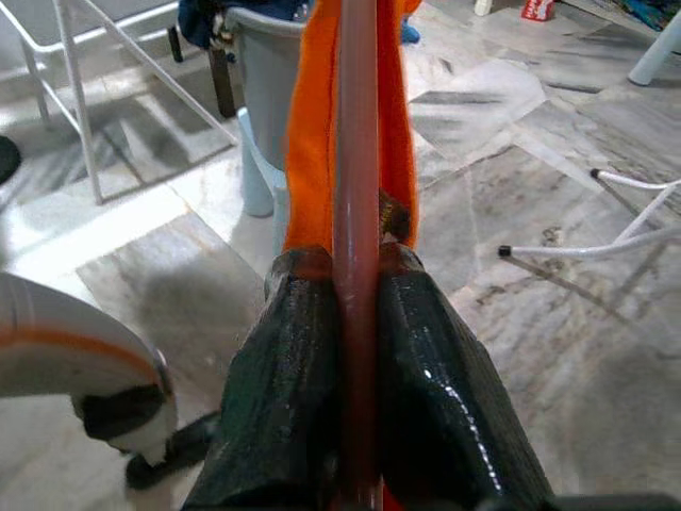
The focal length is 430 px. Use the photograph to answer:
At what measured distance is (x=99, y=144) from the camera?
1238 millimetres

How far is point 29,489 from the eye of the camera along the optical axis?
28.61 inches

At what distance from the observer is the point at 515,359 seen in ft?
2.96

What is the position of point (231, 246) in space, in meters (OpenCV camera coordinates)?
(-0.259, -0.011, 1.035)

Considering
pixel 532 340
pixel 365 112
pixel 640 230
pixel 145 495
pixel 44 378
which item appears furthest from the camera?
pixel 640 230

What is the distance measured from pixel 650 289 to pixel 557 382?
1.218 feet

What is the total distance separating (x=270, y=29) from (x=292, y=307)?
1.965 ft

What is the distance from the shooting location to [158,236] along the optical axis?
104.4cm

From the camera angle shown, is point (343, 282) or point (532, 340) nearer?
point (343, 282)

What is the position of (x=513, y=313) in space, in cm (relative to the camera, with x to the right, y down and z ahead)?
(38.7, 14.0, 96.5)

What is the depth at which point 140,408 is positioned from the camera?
0.46 metres

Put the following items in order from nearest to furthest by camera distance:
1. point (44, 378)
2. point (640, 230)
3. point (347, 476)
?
point (347, 476) < point (44, 378) < point (640, 230)

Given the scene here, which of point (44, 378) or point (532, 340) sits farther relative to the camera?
point (532, 340)

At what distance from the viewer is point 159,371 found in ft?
1.63

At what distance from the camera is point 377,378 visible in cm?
6.6

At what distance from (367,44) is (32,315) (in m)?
0.34

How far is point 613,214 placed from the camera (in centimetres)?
116.2

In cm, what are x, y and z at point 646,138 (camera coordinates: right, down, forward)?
(97.8, -35.7, 137.5)

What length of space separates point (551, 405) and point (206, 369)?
0.69m

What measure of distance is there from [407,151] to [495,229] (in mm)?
1051

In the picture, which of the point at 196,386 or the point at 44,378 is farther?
the point at 196,386

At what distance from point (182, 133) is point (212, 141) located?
0.10 metres

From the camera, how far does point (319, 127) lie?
130 mm
